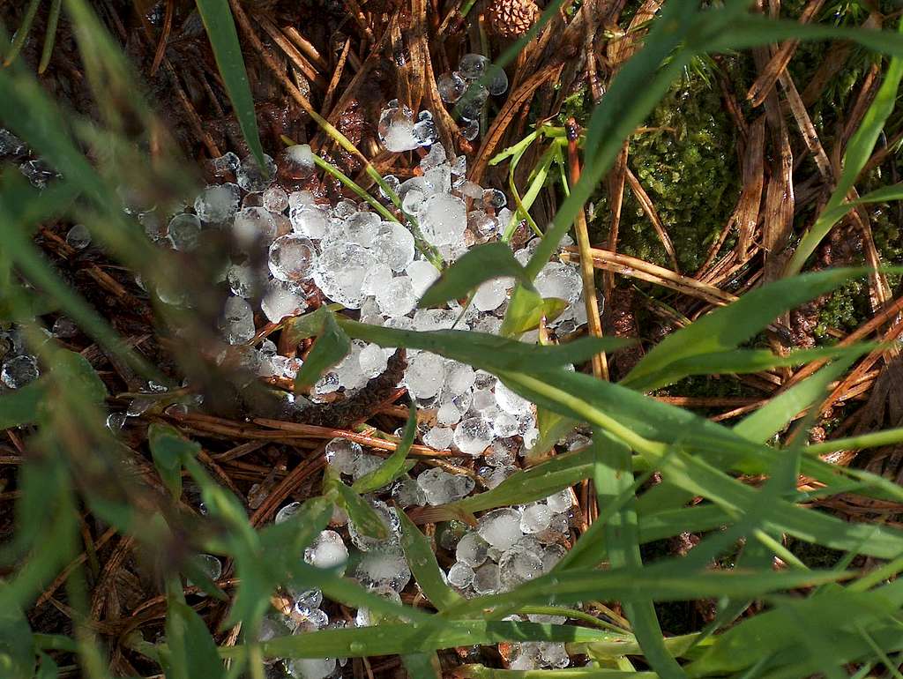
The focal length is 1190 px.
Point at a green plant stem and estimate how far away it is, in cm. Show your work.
Pixel: (383, 210)
Edge pixels: (311, 153), (444, 263)
Apparent size = √((444 - 311)² + (263 - 153)²) = 173 px
Real size ≈ 3.0 cm
Depth = focal length · real size / apparent size = 1190 · 3.0 / 173 = 20.6 cm
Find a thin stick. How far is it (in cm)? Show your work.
Pixel: (586, 258)
Edge pixels: (568, 119), (600, 377)
Apparent size = √((600 - 568)² + (377 - 119)²) = 260 px
Real size ≈ 4.6 cm
Depth = focal length · real size / apparent size = 1190 · 4.6 / 260 = 21.1 cm
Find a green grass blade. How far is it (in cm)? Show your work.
Pixel: (642, 586)
Edge pixels: (444, 613), (848, 575)
Apparent size = √((848 - 444)² + (613 - 575)²) = 406 px
Real size ≈ 5.2 cm
Depth = focal length · real size / apparent size = 1190 · 5.2 / 406 = 15.2 cm
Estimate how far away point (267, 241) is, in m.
0.21
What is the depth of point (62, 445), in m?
0.17
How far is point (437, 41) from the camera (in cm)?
21.5
